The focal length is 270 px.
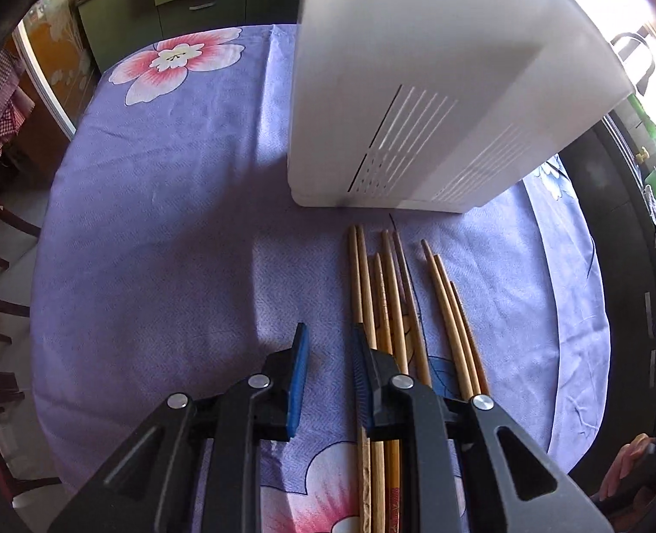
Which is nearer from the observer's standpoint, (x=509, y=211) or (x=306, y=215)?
(x=306, y=215)

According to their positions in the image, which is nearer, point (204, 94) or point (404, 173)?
point (404, 173)

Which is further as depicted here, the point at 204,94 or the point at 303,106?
the point at 204,94

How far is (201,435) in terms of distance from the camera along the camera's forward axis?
6.4 cm

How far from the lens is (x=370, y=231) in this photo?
0.157 m

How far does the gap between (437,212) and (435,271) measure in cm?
4.5

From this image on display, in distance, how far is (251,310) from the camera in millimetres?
133

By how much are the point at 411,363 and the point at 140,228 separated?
0.598 ft

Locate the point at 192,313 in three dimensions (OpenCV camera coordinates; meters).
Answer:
(-0.072, 0.025, 0.127)

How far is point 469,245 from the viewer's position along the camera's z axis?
0.170 m

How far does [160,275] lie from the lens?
0.421 feet

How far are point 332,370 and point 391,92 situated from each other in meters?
0.128

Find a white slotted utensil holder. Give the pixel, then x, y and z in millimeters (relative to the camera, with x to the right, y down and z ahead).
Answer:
[418, 114], at (32, -55, 80)

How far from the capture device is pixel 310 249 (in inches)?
5.82

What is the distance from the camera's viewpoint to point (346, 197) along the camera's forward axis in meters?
0.144

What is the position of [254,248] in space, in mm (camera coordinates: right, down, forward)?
(-41, -10, 142)

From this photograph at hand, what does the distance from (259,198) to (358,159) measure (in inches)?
2.71

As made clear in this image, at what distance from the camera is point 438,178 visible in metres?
0.125
